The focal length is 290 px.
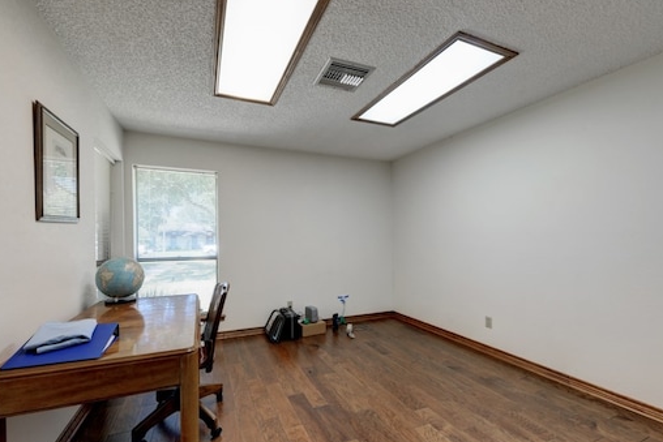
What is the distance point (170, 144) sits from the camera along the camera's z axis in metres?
3.32

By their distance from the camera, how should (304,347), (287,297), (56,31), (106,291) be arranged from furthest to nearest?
1. (287,297)
2. (304,347)
3. (106,291)
4. (56,31)

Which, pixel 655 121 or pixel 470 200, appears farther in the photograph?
pixel 470 200

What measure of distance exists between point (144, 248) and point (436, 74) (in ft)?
11.0

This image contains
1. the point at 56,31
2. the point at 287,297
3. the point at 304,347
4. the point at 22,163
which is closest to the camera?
the point at 22,163

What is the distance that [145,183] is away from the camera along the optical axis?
3.23 m

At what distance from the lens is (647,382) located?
2.04 meters

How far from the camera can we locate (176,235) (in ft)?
10.9

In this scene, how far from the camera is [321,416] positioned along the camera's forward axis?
6.36 ft

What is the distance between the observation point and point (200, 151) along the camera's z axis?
11.3 feet

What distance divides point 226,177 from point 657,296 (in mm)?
3943

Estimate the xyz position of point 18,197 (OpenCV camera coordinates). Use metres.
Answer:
(-1.40, -0.10, 1.24)

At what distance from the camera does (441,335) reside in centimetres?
361

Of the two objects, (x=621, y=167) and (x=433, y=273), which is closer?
(x=621, y=167)

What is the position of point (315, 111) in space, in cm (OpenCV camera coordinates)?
(-17, -101, 279)

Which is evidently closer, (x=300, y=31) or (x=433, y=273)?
(x=300, y=31)

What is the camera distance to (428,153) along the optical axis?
157 inches

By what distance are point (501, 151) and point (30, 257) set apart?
3711 mm

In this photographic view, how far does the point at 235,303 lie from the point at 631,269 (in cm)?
365

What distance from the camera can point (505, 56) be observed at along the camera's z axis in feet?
6.76

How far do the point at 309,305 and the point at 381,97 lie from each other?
8.91ft

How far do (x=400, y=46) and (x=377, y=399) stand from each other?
2472 millimetres

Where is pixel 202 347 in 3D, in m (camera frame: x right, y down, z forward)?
(-0.92, 0.91, 1.97)
